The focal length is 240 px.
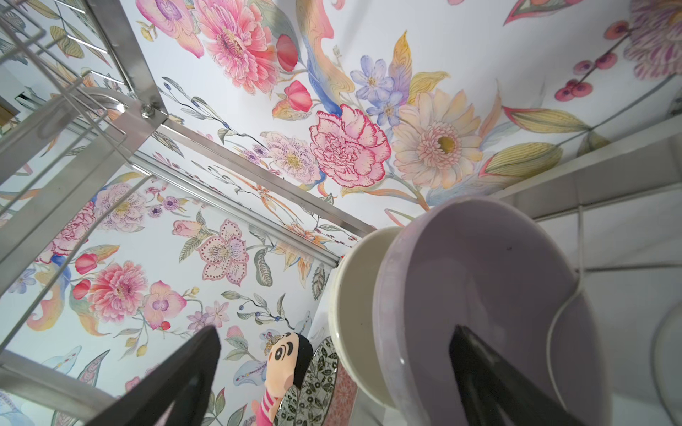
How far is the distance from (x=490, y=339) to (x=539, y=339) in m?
0.023

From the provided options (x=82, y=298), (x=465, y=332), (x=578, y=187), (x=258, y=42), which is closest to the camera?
(x=465, y=332)

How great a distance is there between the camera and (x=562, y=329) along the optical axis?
0.121 metres

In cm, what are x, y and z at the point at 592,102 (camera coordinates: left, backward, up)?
(-20.8, -18.9, 7.4)

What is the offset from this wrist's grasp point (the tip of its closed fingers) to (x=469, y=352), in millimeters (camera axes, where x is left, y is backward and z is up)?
(-48, 12, 2)

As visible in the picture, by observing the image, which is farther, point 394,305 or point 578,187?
point 578,187

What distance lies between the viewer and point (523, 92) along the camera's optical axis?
20.5cm

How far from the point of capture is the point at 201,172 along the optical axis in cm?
63.8

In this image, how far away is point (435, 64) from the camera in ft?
0.717

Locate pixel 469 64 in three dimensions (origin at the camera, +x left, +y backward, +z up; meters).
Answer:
(-0.120, -0.207, 0.112)

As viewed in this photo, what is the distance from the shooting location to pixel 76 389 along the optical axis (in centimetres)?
15.7

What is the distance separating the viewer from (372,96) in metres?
0.270

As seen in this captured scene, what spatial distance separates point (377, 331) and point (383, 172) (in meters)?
0.279

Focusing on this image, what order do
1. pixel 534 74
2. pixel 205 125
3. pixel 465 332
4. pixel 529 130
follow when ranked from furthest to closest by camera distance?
pixel 205 125 > pixel 529 130 > pixel 534 74 > pixel 465 332

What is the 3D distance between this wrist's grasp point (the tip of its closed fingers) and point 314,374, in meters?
0.342

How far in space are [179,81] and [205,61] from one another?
87 mm

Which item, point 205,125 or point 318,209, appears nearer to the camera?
point 318,209

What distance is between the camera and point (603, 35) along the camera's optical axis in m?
0.162

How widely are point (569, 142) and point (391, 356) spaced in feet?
0.833

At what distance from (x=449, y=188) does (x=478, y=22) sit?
7.38 inches

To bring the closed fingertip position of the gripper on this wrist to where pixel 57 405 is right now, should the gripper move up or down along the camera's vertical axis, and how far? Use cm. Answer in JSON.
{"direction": "down", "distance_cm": 7.1}

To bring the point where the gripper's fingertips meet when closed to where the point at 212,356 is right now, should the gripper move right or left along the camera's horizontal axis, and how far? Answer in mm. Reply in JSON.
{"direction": "left", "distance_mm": 44}

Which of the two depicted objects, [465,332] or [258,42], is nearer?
[465,332]

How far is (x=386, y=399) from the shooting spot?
0.478ft

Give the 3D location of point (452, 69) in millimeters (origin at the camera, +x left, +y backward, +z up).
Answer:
(-109, -216, 113)

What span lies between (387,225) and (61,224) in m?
0.433

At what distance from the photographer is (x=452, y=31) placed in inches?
7.69
